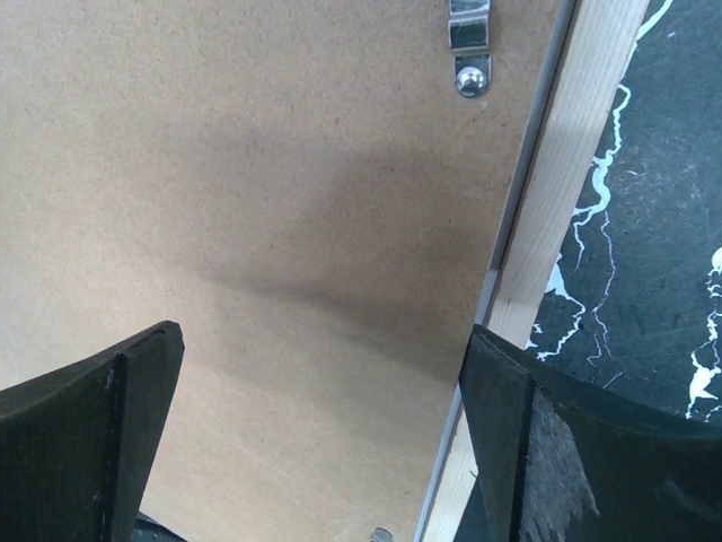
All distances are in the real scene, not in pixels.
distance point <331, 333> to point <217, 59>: 10.4 cm
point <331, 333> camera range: 19.0 cm
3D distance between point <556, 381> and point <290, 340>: 12.3 cm
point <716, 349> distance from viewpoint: 17.7 cm
